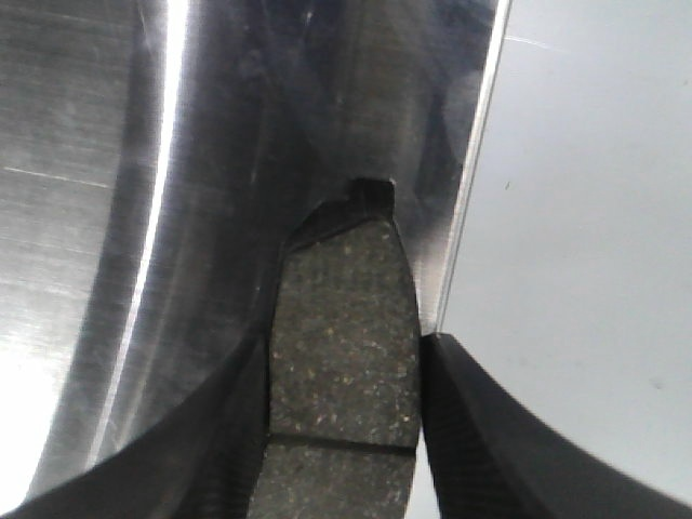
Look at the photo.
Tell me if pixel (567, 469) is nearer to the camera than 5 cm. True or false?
False.

